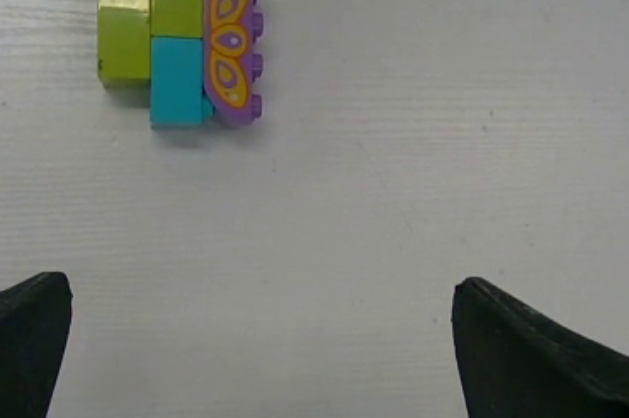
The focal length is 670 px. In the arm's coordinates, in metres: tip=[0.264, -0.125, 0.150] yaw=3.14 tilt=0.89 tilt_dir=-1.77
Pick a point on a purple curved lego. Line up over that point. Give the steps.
Purple curved lego: pixel (250, 21)
Spot straight below the gripper: (194, 249)
Offset right in the picture ≈ 0.017 m
Offset up in the picture ≈ 0.088 m
Picture right, in the arm's axes = (cos(yaw), sin(yaw)) = (cos(3.14), sin(3.14)) = (-1.000, 0.002)
Picture up, in the arm's axes = (-sin(yaw), cos(yaw)) = (-0.002, -1.000)
Move = offset right · picture right + offset up · picture up = 0.017 · (-1.000, 0.002) + 0.088 · (-0.002, -1.000) = (-0.017, -0.088) m
New position = tip + move = (0.264, -0.125) + (-0.017, -0.088) = (0.247, -0.213) m
Length of the move = √((-0.017)² + (-0.088)²) = 0.090 m
Lined up before the move (within 0.02 m)? 0.090 ≥ 0.02, so no
